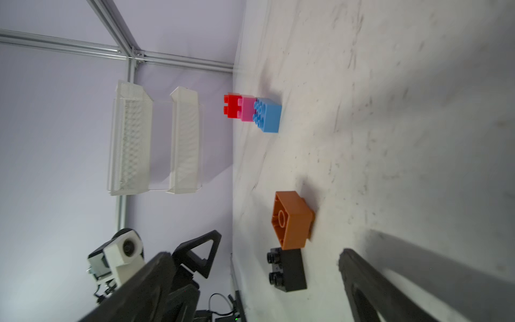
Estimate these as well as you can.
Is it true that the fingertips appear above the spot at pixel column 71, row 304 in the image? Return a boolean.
True
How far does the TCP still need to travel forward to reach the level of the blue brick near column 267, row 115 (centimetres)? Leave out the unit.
14.9
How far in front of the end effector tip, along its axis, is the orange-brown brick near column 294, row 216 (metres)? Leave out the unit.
0.042
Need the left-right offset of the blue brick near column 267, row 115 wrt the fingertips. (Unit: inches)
right: 0.5
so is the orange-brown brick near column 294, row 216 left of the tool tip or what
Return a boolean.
False
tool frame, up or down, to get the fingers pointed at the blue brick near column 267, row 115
up
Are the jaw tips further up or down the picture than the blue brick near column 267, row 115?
Down
